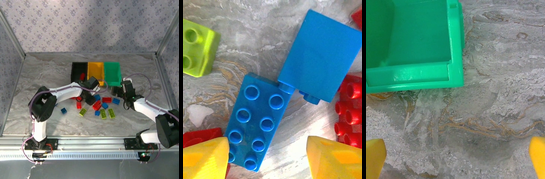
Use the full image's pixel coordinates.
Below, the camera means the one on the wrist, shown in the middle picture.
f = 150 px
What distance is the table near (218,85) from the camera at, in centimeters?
Around 11.1 cm.
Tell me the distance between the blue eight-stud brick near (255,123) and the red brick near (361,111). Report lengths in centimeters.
It comes to 6.3 cm.
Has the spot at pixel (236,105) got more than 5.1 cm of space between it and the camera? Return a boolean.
True
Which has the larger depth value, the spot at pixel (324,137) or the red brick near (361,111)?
The spot at pixel (324,137) is further away.
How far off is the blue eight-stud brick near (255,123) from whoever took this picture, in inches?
About 3.7 in from the camera.
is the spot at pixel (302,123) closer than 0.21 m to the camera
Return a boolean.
True
